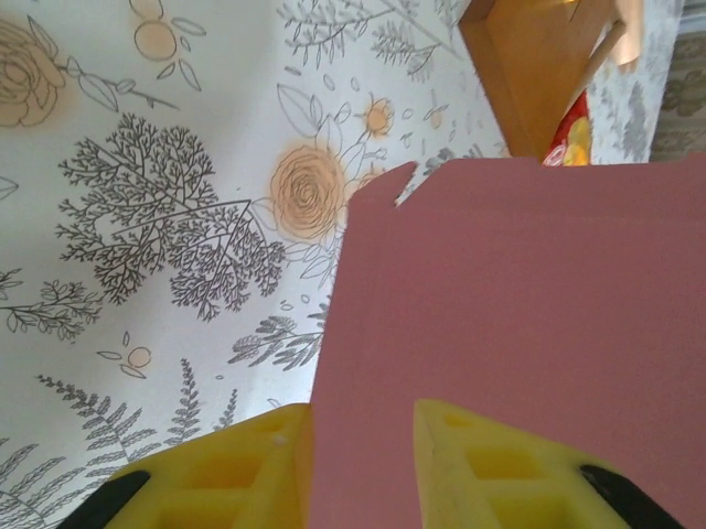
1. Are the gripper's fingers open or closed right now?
Open, with a gap between them
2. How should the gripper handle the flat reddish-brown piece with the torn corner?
Grip it gently by an intact edge, away from the torn corner, so it doesn't bend or rip further.
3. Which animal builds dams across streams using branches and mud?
The beaver
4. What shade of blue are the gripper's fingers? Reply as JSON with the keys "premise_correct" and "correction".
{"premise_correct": false, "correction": "The gripper's fingers are yellow, not blue."}
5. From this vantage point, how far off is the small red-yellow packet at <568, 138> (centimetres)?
roughly 33.9cm
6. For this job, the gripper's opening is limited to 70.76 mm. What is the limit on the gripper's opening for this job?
The gripper's opening is limited to 70.76 mm.
